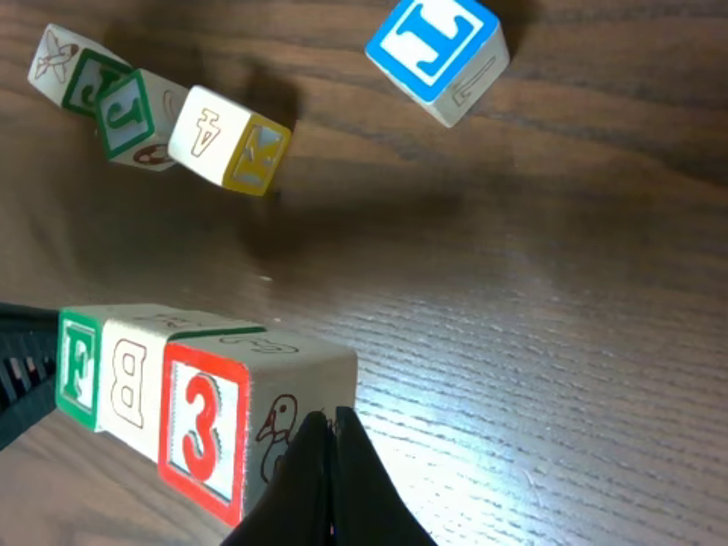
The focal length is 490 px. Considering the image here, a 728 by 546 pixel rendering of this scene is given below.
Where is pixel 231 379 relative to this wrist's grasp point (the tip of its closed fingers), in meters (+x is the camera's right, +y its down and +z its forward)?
(-0.015, -0.015, -0.008)

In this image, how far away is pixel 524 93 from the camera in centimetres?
16.6

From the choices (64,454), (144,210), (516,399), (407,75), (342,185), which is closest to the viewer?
(407,75)

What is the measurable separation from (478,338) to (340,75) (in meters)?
0.112

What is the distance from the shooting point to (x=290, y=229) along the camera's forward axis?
7.83 inches

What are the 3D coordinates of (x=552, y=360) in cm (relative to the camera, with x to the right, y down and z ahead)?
(6.0, 2.8, 16.5)

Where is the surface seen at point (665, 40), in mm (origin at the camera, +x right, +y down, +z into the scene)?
(88, -69, 152)

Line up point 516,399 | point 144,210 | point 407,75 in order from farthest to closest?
point 144,210 > point 516,399 > point 407,75

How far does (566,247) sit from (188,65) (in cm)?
17.7

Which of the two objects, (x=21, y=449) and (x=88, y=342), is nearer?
(x=88, y=342)

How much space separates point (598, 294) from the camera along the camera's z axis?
6.29 inches

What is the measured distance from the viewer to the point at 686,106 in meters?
0.151

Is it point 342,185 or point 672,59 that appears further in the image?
point 342,185

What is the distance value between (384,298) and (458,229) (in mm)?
37

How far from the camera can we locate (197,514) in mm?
220

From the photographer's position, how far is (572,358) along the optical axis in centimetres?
16.3

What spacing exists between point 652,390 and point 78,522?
0.906 ft

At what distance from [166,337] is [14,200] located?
235 millimetres

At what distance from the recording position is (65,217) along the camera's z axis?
250mm

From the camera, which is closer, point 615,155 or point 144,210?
point 615,155

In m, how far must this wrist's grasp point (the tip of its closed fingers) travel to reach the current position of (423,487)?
0.102

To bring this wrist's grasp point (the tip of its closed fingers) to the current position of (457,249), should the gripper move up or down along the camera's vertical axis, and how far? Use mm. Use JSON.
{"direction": "up", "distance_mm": 43}

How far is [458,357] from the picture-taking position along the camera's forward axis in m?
0.176

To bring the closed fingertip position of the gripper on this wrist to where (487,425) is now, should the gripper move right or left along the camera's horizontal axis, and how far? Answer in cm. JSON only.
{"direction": "right", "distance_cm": 5.1}

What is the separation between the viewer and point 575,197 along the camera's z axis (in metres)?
0.162

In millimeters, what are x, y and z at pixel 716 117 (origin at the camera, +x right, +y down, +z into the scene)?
(99, -44, 148)

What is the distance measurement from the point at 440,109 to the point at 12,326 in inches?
5.74
